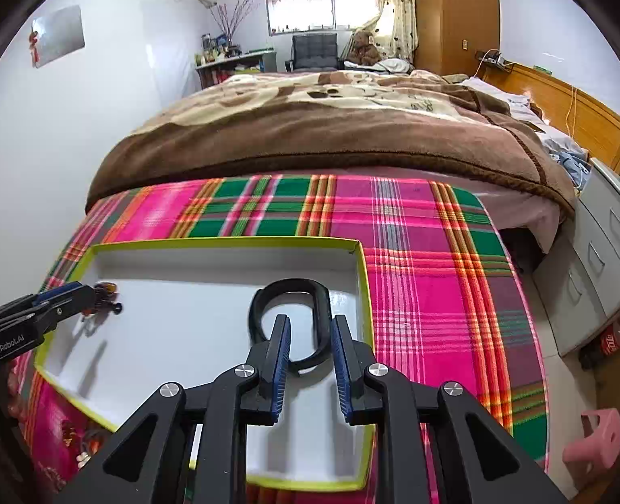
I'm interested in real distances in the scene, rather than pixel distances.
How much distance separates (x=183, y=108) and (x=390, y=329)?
1.03 metres

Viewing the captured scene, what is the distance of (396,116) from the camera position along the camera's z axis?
2.032 ft

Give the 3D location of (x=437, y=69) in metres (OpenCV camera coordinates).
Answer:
(1.030, -1.487, 1.393)

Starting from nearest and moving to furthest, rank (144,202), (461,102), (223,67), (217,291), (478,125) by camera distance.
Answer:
(217,291), (144,202), (478,125), (461,102), (223,67)

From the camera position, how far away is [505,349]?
130mm

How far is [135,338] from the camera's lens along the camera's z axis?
156mm

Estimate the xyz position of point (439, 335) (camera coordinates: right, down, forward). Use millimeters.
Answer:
(90, 57, 148)

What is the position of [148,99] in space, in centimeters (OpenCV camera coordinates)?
(-125.0, -120.9, 135.1)

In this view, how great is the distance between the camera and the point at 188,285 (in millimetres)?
189

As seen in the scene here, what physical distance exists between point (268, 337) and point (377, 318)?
75 mm

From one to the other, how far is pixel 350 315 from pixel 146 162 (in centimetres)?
70.2

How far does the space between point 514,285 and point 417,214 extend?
4.81 inches

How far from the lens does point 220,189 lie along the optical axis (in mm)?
286

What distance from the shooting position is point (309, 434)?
0.11 m

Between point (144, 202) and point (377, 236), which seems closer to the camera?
point (377, 236)

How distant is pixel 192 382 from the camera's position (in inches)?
5.32

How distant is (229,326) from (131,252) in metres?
0.13

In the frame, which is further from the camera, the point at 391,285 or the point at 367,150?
the point at 367,150

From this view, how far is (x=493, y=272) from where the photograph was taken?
17.8 centimetres

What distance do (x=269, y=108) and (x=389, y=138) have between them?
373 mm

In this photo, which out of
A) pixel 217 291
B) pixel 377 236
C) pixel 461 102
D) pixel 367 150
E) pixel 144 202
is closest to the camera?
pixel 217 291

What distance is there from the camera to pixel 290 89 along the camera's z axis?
2.782 ft

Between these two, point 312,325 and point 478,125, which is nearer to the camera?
point 312,325
